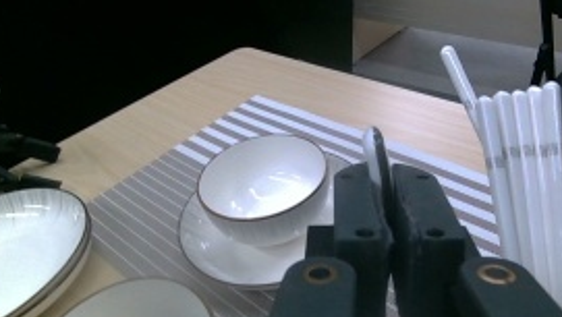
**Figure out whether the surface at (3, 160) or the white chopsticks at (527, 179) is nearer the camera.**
white chopsticks at (527, 179)

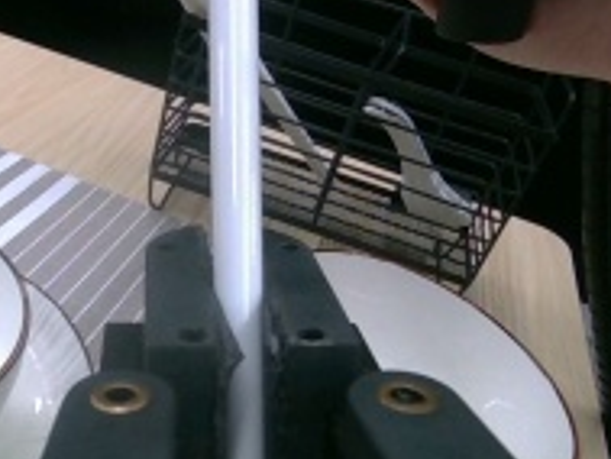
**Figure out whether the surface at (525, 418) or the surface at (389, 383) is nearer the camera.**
surface at (389, 383)

